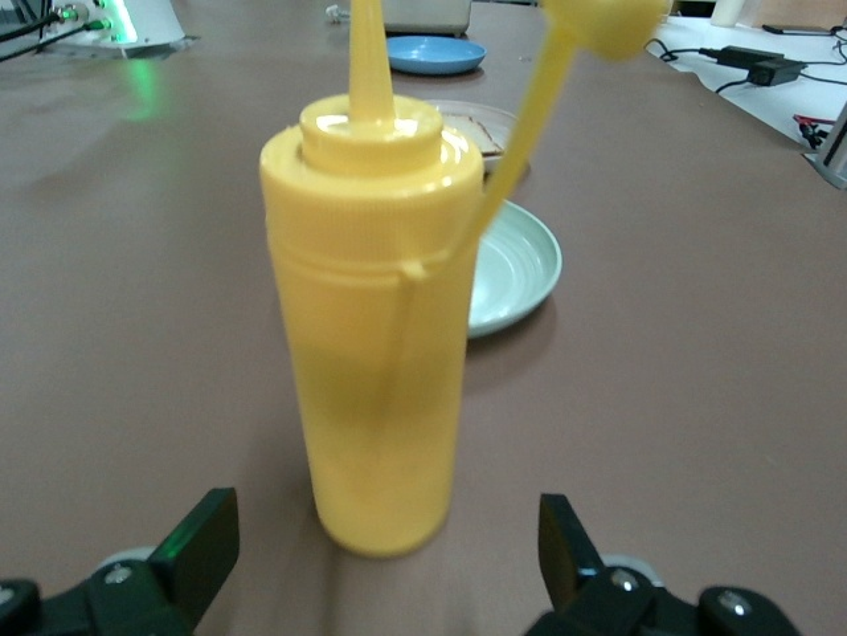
What is the two-direction offset between the gripper axis and the yellow bottle @ [372, 188]?
0.2 cm left, 9.5 cm up.
distance camera the yellow bottle @ [372, 188]
11.9 cm.
